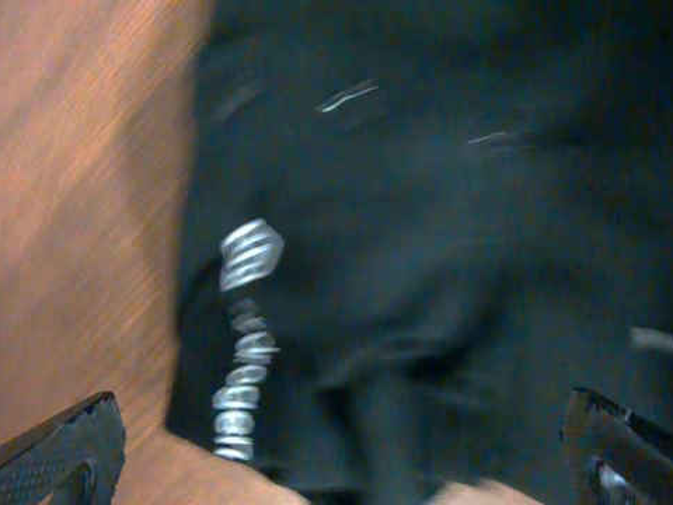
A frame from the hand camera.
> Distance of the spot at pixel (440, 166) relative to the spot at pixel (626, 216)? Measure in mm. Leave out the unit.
77
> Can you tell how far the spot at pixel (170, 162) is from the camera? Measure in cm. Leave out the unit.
19.7
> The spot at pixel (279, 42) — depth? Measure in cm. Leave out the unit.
18.6
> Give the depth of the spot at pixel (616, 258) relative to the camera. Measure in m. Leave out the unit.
0.183
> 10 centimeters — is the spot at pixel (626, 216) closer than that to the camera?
nope
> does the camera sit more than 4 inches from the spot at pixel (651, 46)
yep
